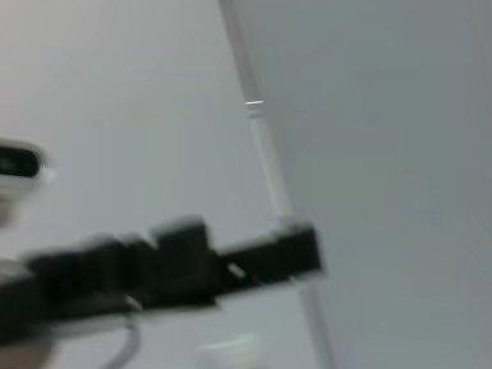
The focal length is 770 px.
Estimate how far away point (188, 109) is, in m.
0.893
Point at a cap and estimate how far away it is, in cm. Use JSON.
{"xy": [226, 360], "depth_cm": 40.7}
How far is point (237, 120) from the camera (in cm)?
92.0
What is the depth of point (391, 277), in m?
0.802
